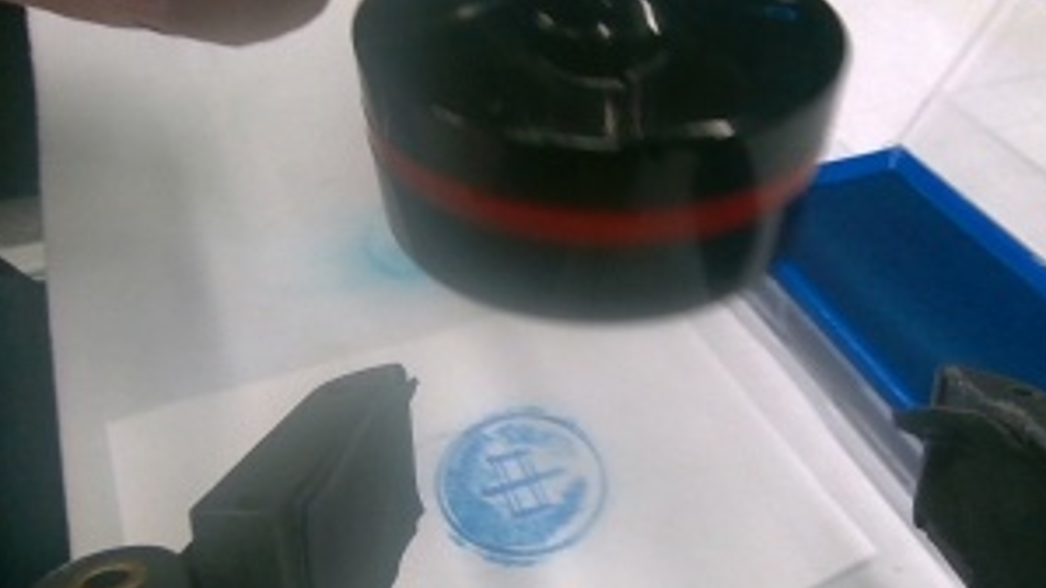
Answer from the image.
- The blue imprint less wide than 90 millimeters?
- Yes
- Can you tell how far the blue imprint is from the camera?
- Roughly 178 millimeters
